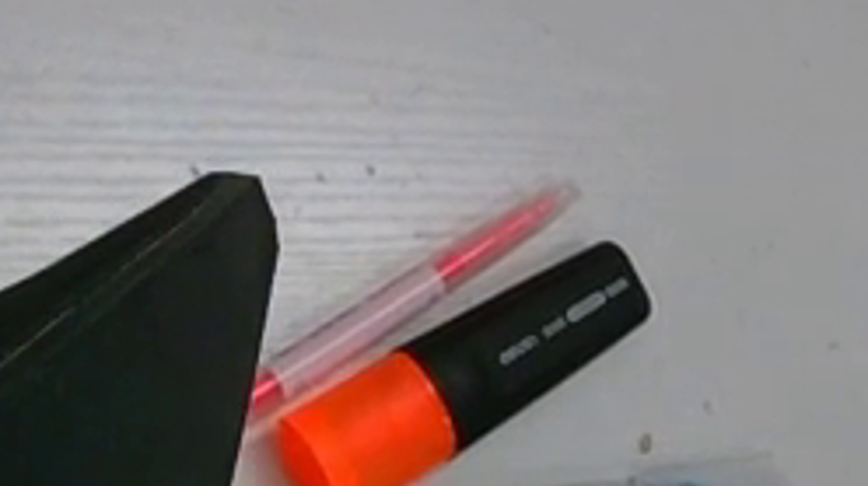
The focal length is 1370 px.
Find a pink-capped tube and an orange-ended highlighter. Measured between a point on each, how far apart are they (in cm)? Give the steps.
Pink-capped tube: pixel (288, 379), depth ≈ 28.9 cm
Orange-ended highlighter: pixel (446, 389), depth ≈ 29.5 cm
Difference across the image ≈ 3.3 cm
Depth difference = 29.5 - 28.9 = 0.6 cm
Total distance = sqrt(difference across the image^2 + depth difference^2) = sqrt(3.3^2 + 0.6^2) = 3.4 cm
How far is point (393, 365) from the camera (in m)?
0.292
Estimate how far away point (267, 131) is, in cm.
31.6
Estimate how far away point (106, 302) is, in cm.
10.3
